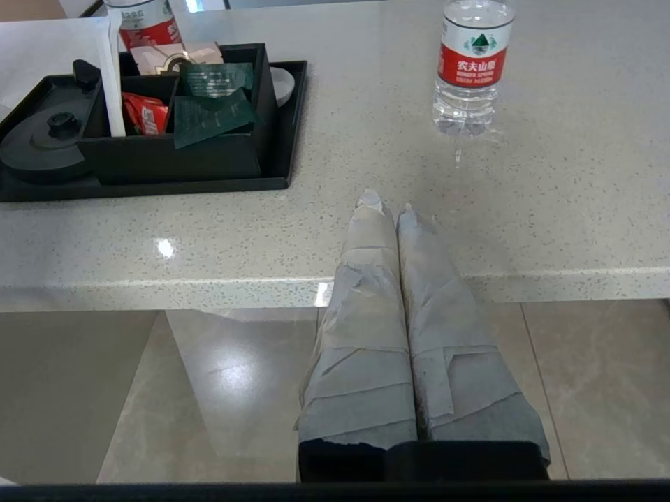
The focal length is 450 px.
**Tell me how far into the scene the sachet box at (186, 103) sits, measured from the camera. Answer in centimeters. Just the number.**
39.8

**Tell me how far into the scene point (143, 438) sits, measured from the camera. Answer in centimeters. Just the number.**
121.7

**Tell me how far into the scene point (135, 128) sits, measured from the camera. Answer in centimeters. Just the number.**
43.0

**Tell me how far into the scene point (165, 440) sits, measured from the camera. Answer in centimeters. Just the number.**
120.8

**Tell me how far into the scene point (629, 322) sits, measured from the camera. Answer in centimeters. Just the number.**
129.7

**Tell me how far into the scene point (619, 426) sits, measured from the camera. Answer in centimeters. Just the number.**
111.6

